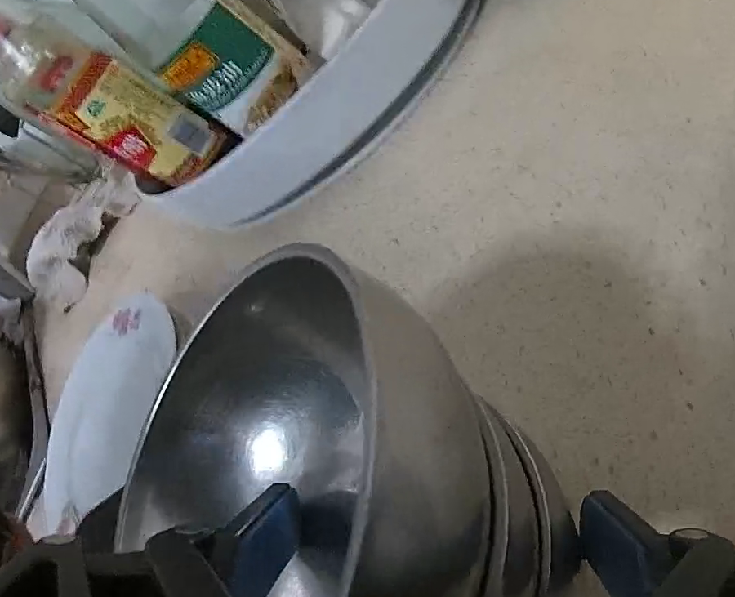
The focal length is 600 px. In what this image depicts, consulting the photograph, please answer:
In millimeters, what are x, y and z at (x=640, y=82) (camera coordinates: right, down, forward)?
(117, -98, 237)

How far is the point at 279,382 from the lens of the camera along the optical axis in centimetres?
16.7

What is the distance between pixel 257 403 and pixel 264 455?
1.5 centimetres

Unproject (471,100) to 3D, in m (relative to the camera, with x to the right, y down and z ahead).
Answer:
(0.053, -0.105, 0.306)

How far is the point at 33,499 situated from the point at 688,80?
576mm

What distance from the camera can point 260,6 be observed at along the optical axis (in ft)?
1.05

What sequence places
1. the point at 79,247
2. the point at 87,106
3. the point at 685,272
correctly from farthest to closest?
1. the point at 79,247
2. the point at 87,106
3. the point at 685,272

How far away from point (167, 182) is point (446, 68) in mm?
187

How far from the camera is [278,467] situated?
0.17m

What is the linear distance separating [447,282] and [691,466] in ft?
0.42

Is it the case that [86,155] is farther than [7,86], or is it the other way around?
[86,155]

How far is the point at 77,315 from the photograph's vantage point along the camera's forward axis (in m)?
0.57

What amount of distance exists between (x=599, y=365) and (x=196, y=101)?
261mm

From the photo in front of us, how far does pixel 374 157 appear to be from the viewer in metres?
0.34

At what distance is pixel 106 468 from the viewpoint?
34.7 centimetres

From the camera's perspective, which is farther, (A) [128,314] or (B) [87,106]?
(A) [128,314]

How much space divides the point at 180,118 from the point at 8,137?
1.395 feet

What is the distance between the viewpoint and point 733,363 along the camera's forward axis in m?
0.16

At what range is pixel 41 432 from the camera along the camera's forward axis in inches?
19.68

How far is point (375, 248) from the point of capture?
0.30 meters

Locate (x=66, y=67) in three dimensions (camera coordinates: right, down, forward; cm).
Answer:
(-17.1, -13.2, 29.5)

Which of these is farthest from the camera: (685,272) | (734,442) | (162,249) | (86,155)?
(86,155)

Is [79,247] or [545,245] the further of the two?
[79,247]
